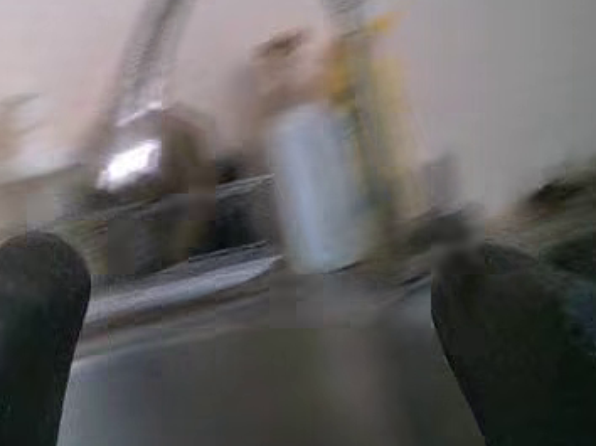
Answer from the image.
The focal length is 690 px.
Find the real distance, not the image one, between the spot at x=401, y=191 and the spot at x=36, y=132.
Answer:
276 mm
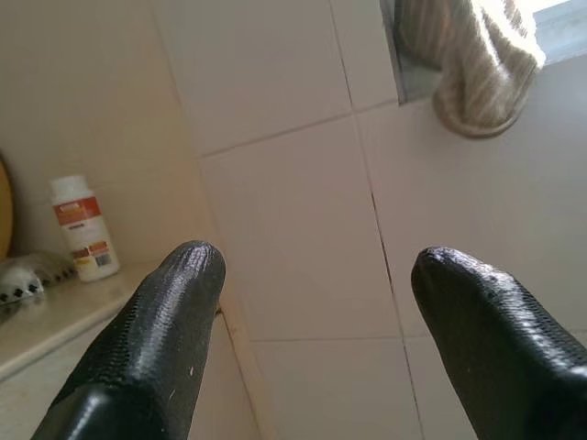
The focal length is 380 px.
Find the real distance, not the image one, between the spot at x=202, y=258 and the spot at x=287, y=124.
Answer:
354 mm
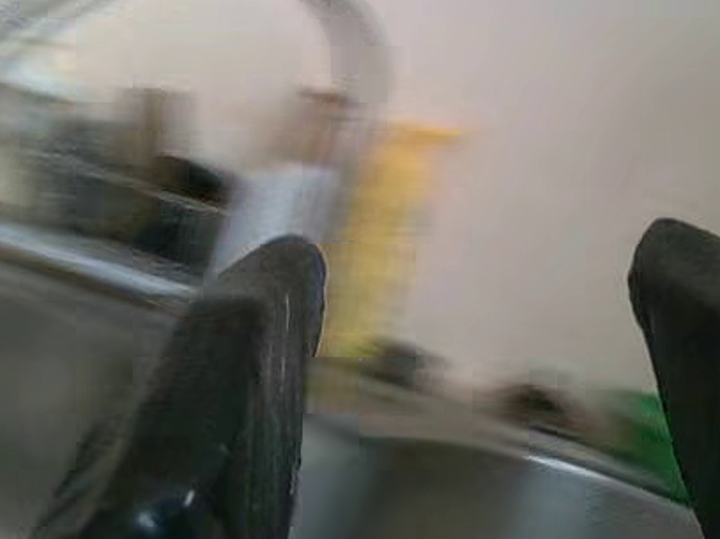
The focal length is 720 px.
Find the real distance, not the image one, between the spot at x=115, y=159 and the spot at x=660, y=354.
Answer:
484 mm
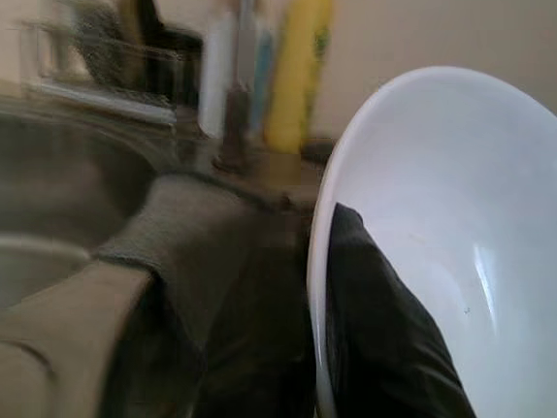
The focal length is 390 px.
Find the real distance, not the image one, between the spot at x=178, y=9 and the spot at x=499, y=259.
Answer:
444 mm
